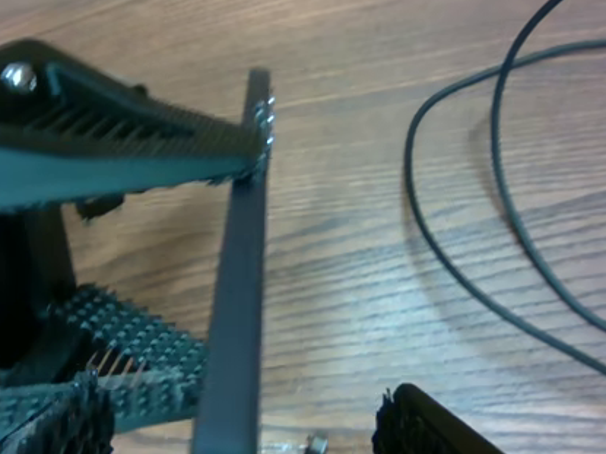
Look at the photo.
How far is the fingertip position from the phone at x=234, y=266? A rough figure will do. Distance is 3 cm.
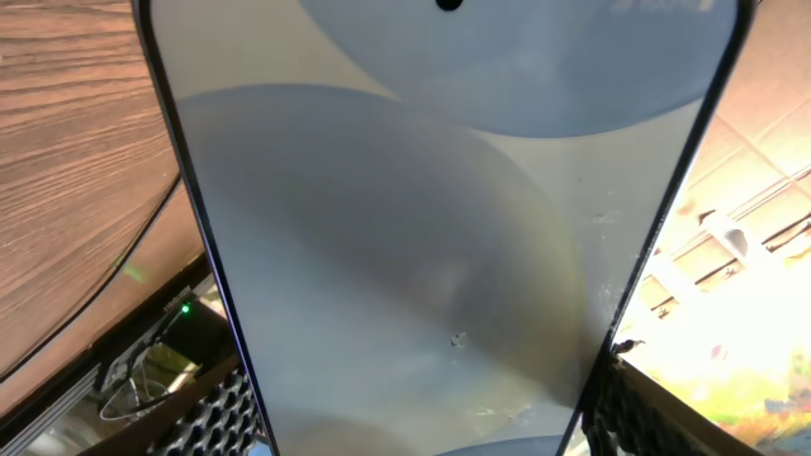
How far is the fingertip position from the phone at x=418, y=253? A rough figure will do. Distance is 4 cm.
